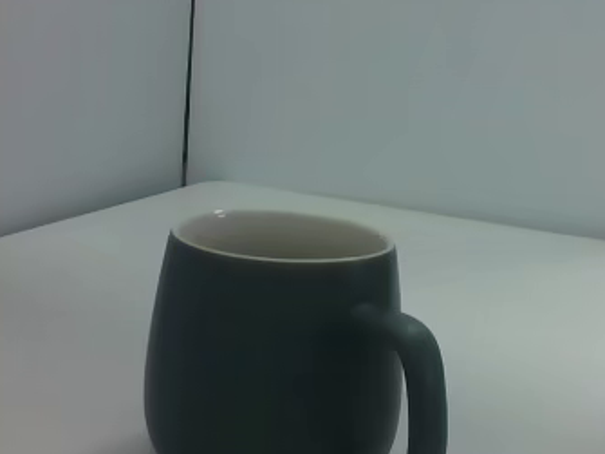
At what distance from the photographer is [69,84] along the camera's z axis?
2.360ft

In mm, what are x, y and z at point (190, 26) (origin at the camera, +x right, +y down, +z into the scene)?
(-88, -157, 857)

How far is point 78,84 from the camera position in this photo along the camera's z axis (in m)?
0.730

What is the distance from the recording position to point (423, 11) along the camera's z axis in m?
0.795

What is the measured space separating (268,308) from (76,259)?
32.7 centimetres

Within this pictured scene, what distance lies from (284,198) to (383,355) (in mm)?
506

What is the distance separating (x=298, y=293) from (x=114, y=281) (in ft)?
0.938

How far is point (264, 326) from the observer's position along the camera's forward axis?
324 millimetres

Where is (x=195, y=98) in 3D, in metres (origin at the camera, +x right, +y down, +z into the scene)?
(-0.085, -0.103, 0.877)

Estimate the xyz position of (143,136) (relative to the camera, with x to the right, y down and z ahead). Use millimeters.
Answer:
(-119, -68, 817)

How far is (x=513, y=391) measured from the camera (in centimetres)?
45.9

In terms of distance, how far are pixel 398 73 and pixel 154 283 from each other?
0.303 m

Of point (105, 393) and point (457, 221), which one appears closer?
point (105, 393)

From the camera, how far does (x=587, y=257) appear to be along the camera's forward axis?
708mm

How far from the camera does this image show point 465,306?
0.582 meters

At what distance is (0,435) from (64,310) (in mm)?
150

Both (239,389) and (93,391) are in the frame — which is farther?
(93,391)

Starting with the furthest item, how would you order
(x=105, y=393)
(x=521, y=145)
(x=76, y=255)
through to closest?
(x=521, y=145) → (x=76, y=255) → (x=105, y=393)

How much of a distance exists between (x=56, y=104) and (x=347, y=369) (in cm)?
43.4

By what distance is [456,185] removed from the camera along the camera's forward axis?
2.658 ft

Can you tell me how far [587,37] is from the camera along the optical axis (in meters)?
0.755

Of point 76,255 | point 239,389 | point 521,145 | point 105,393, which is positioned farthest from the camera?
point 521,145
